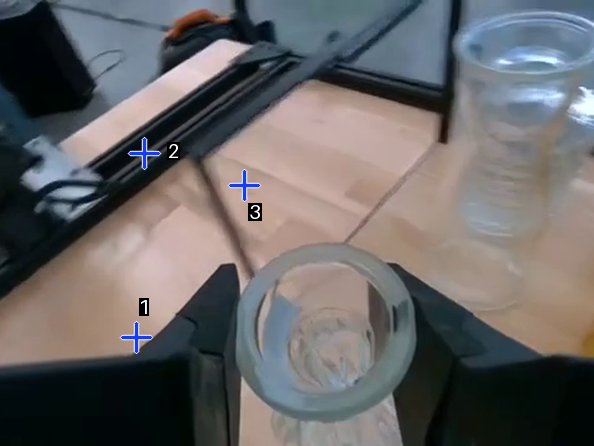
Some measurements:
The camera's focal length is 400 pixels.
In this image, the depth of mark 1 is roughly 32.1 cm.
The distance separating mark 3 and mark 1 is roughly 17.7 cm.
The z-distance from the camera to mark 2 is 45.8 cm.
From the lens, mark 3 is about 41.0 cm away.
